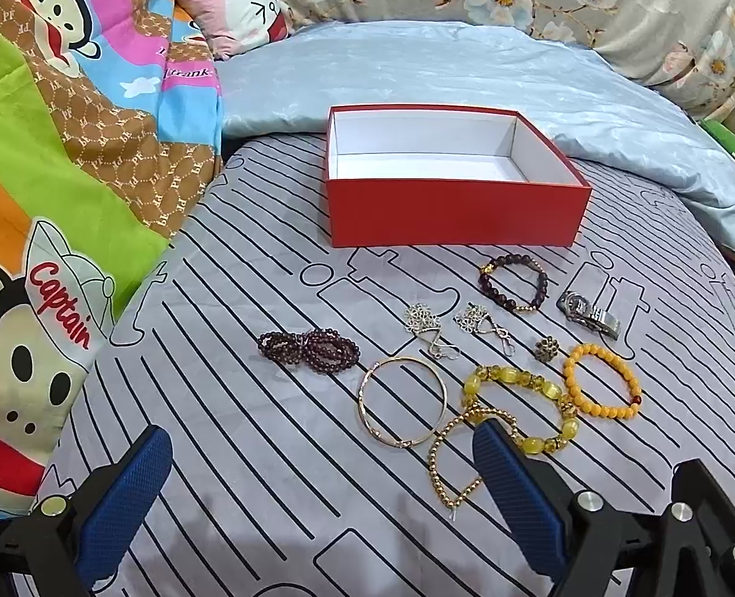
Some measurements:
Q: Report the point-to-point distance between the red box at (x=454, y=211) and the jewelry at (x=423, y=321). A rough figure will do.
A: Approx. 9 cm.
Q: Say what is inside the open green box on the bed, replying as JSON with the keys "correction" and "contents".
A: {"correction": "The open box is red on the outside, not green.", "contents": "nothing visible"}
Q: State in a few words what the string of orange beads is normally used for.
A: Wearing as a bracelet
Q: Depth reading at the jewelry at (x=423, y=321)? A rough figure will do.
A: Approx. 26 cm.
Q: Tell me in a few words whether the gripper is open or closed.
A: It is open.
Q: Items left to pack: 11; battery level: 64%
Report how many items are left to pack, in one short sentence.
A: There are 11 items left to pack.
